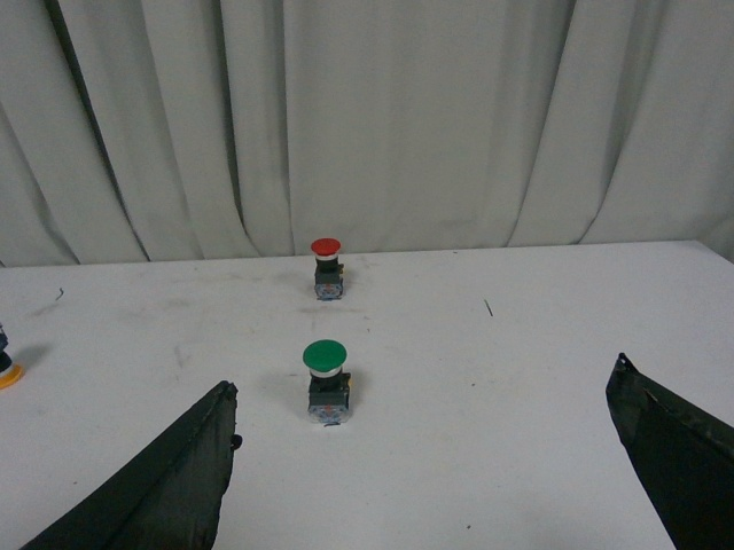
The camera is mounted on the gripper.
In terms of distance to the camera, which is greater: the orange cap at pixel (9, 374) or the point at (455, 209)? the point at (455, 209)
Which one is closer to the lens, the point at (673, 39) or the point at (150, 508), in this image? the point at (150, 508)
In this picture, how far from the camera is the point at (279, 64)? roughly 55.5 cm
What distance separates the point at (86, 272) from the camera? roughly 69.5 cm
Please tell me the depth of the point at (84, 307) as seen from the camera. roughly 61.1 cm
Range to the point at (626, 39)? roughly 54.6 cm
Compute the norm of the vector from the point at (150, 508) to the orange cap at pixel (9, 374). roughly 55.2 cm
